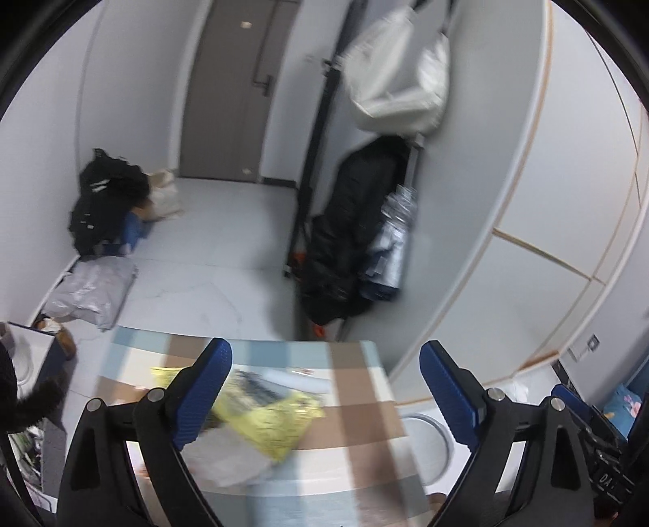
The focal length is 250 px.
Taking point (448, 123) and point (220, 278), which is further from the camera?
point (220, 278)

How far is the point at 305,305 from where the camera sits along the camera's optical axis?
62.2 centimetres

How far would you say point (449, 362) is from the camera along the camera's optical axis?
0.086m

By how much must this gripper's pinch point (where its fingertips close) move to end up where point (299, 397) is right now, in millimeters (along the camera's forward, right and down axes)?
(167, -31, 122)

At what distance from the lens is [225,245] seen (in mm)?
1296

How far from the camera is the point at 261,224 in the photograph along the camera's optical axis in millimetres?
1575

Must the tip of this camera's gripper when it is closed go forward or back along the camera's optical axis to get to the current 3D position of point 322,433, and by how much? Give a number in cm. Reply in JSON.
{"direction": "forward", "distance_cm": 14.2}

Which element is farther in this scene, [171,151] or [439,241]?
[171,151]

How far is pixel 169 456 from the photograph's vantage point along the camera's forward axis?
4.2cm

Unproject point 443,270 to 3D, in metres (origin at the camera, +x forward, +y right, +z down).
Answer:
(0.374, 0.194, -0.011)

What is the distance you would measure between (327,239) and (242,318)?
1.959ft

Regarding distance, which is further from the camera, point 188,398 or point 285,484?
point 285,484

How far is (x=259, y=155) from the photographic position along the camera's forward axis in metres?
2.102

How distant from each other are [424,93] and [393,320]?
0.439 metres

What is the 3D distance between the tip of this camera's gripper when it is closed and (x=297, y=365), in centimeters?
24.1

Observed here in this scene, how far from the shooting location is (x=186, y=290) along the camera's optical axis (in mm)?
960

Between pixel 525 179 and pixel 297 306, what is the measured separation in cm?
93.7

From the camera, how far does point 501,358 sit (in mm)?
636

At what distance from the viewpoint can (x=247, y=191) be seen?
2011 mm

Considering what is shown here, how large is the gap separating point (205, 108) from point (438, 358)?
8.194 feet

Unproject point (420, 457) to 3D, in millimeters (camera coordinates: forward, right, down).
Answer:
(524, 268, 504)

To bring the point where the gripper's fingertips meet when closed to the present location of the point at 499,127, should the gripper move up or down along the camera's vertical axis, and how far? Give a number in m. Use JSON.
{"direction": "up", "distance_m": 0.246}

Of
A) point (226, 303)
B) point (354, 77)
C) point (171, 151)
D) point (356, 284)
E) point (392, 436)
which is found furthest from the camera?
point (171, 151)

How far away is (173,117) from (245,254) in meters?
1.662

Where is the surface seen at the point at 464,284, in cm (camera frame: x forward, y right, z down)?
(35.3, 22.4, 1.3)

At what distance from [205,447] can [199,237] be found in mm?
1303

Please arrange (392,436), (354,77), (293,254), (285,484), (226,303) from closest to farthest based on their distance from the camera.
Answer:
(285,484) < (392,436) < (354,77) < (226,303) < (293,254)
